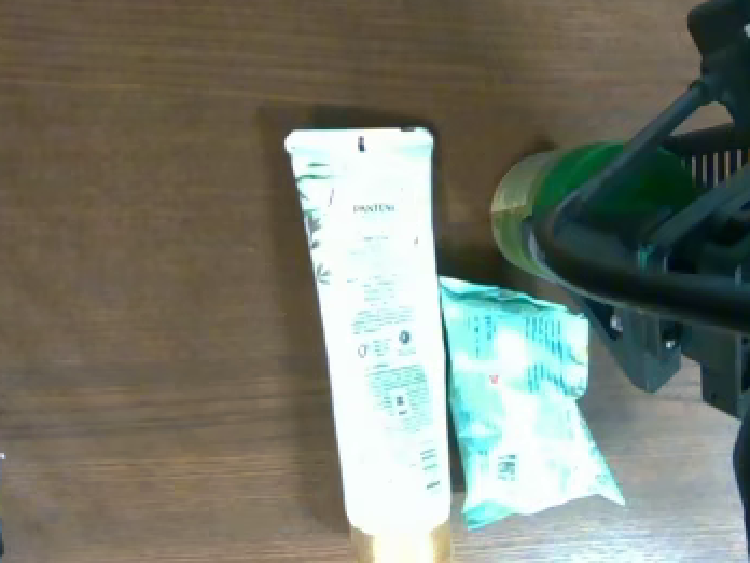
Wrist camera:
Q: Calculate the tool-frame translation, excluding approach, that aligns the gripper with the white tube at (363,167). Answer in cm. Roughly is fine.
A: 1 cm right, 6 cm down
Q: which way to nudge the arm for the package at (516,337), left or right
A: Right
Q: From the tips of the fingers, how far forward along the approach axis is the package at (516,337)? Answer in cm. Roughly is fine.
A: Roughly 20 cm
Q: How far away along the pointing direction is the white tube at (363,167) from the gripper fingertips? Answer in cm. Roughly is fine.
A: Roughly 24 cm
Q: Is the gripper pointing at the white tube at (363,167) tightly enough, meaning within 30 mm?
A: No
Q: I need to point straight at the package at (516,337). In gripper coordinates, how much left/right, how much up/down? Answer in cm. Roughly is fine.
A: 8 cm right, 13 cm down
